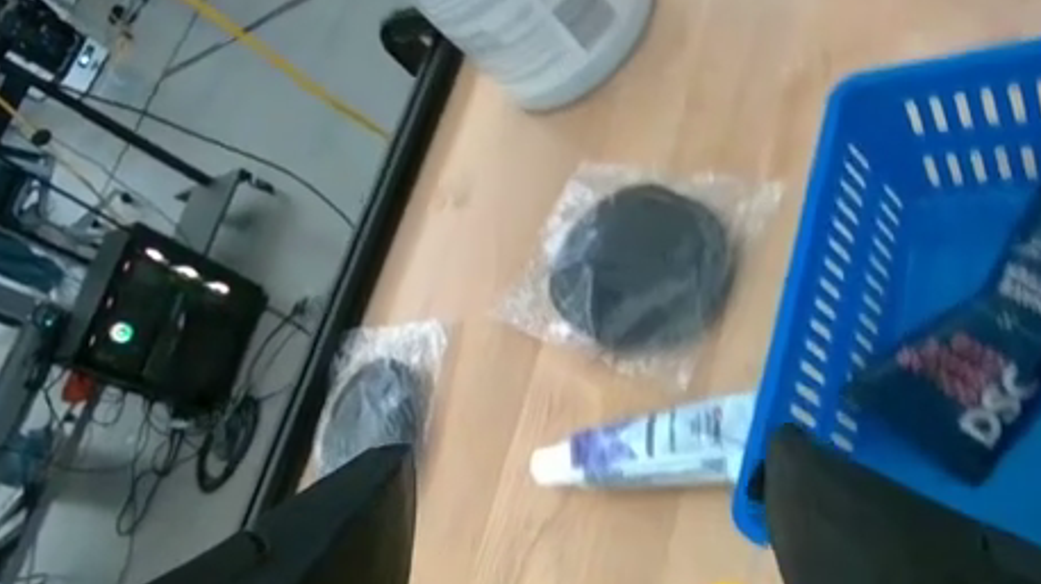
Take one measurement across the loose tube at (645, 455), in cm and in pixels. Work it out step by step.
Actual span: about 2.6 cm
Edge pixels: (640, 417), (649, 486)
Apparent span = sqrt((649 - 640)^2 + (486 - 417)^2) = 70 px
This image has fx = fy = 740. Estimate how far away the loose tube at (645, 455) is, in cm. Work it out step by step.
Distance = focal length * actual span / apparent span = 740 * 2.6 / 70 = 27.5 cm
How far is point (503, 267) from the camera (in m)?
0.402
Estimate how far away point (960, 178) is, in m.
0.246
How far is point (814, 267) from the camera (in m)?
0.222
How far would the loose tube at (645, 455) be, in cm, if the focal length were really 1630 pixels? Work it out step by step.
Distance = focal length * actual span / apparent span = 1630 * 2.6 / 70 = 60.5 cm
